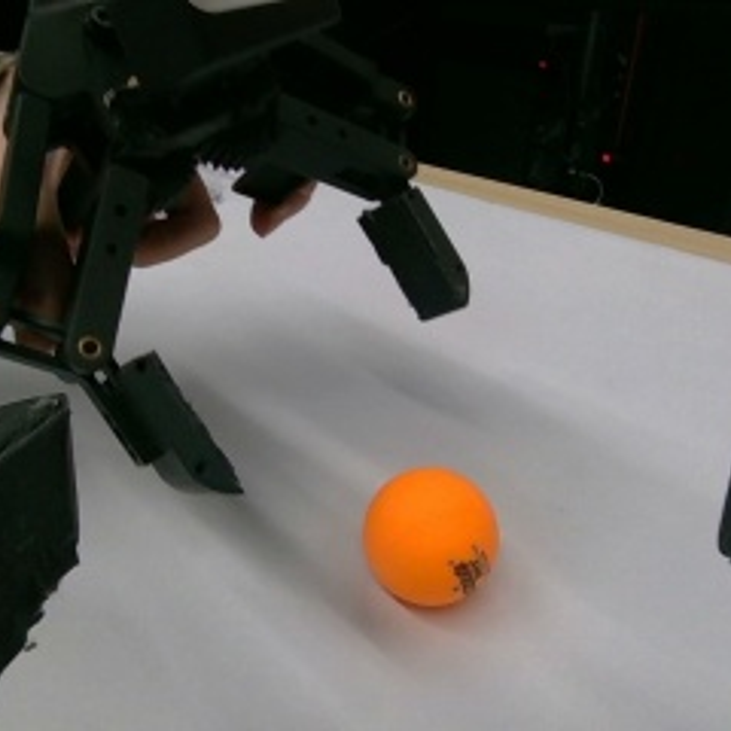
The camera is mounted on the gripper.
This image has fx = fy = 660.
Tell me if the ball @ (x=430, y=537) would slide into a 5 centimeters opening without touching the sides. Yes
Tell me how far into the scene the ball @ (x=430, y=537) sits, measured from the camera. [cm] 18.2
